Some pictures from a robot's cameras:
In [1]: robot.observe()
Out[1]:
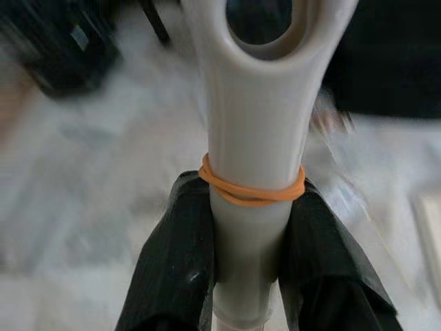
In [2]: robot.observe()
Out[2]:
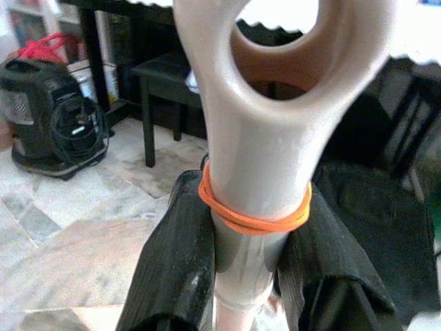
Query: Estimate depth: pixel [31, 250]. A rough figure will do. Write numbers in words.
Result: eighty-eight centimetres
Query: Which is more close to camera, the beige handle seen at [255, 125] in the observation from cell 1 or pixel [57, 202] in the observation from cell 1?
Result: the beige handle seen at [255, 125] in the observation from cell 1
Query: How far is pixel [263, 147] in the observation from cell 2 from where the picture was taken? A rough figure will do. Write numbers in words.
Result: six centimetres
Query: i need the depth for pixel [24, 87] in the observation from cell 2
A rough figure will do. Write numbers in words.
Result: ninety-five centimetres
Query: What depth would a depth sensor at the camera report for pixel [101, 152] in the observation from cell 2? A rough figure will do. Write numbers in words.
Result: one hundred seventeen centimetres
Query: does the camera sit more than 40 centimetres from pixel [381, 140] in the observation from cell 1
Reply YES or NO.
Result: YES
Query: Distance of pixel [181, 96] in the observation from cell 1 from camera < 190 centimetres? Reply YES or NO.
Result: YES
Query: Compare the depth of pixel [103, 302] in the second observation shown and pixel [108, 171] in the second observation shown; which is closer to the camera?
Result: pixel [103, 302] in the second observation shown
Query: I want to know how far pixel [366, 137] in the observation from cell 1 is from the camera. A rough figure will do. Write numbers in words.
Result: seventy-nine centimetres
